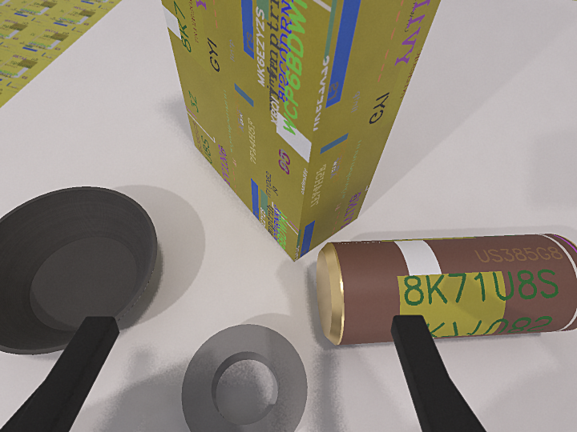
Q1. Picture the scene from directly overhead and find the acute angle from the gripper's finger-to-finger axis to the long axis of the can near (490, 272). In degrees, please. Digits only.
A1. 4

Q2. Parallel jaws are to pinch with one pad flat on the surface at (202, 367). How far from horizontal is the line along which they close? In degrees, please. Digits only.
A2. 90

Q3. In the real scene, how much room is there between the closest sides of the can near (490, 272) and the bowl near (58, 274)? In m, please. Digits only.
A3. 0.087

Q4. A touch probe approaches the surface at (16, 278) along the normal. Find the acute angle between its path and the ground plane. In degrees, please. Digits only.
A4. 35

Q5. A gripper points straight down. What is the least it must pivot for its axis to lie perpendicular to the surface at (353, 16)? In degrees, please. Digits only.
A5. 90

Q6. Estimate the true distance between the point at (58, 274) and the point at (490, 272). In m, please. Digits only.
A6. 0.236

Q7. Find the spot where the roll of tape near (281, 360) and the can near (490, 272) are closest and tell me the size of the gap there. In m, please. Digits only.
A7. 0.017

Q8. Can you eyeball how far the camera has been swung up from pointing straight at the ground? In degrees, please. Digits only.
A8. 33

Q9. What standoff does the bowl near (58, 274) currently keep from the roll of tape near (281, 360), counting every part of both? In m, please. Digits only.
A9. 0.039

